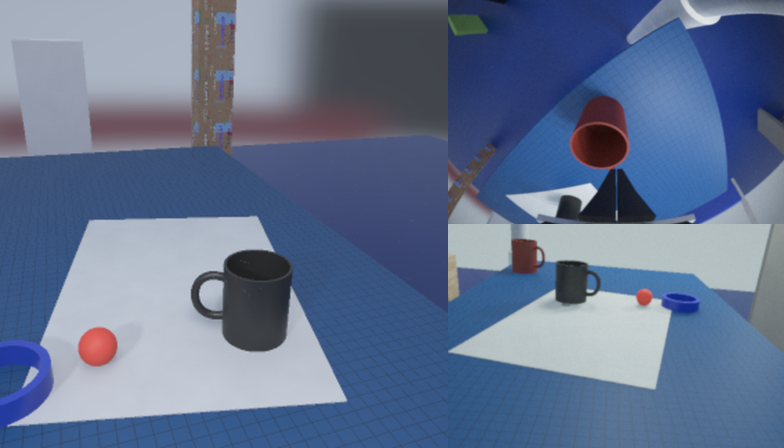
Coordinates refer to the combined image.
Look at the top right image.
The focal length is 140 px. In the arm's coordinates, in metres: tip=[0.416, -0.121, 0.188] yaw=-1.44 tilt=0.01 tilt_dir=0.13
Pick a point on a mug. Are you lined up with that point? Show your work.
Mug: at (601, 138)
Where the gripper would land: (615, 108)
Error right in the picture: about -0.025 m
Error up in the picture: about -0.052 m
Picture right, in the arm's axes = (cos(yaw), sin(yaw)) = (cos(-1.44), sin(-1.44)) = (0.130, -0.991)
Picture up, in the arm's axes = (-sin(yaw), cos(yaw)) = (0.991, 0.130)
Move = error right * picture right + error up * picture up = -0.025 * (0.130, -0.991) + (-0.052) * (0.991, 0.130) = (-0.055, 0.018) m
Target = tip + move = (0.416, -0.121) + (-0.055, 0.018) = (0.361, -0.103) m
Length of the move = sqrt((-0.055)^2 + 0.018^2) = 0.058 m
Lined up (within 0.02 m)? 0.058 >= 0.02, so no
